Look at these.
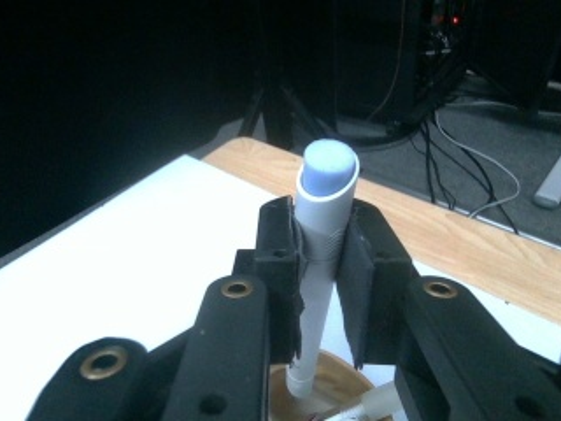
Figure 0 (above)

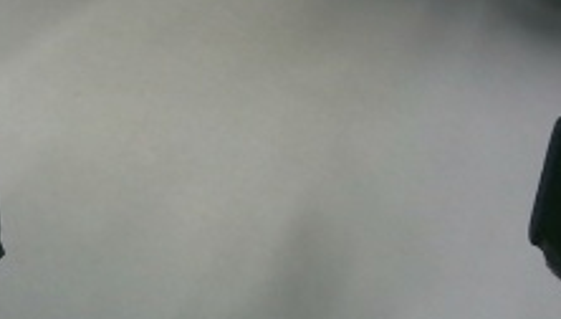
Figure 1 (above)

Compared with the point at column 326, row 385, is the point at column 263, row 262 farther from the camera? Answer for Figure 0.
no
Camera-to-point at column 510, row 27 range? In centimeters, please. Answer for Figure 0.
144.4 centimetres
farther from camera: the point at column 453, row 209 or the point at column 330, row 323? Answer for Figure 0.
the point at column 453, row 209
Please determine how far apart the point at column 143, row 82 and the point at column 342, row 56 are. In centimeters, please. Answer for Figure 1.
8.9 centimetres
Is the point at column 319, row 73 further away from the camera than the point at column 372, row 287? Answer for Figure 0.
yes
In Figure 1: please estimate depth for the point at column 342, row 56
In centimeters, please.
24.1 centimetres
